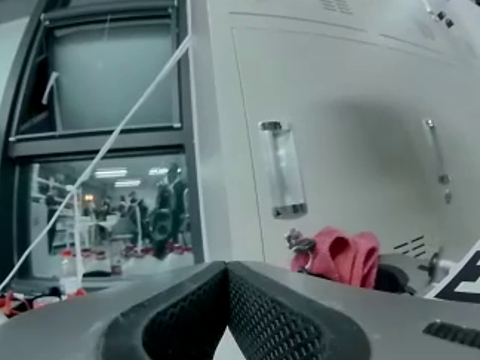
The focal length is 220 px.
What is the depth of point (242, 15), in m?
0.291
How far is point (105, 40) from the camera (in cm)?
122.8
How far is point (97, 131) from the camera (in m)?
0.918
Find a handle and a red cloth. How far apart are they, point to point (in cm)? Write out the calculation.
Handle: pixel (289, 202), depth ≈ 22.3 cm
Red cloth: pixel (341, 258), depth ≈ 16.0 cm
Difference in the image plane ≈ 4.5 cm
Depth difference = 22.3 - 16.0 = 6.3 cm
Straight-line distance = √(difference in the image plane² + depth difference²) = √(4.5² + 6.3²) = 7.7 cm
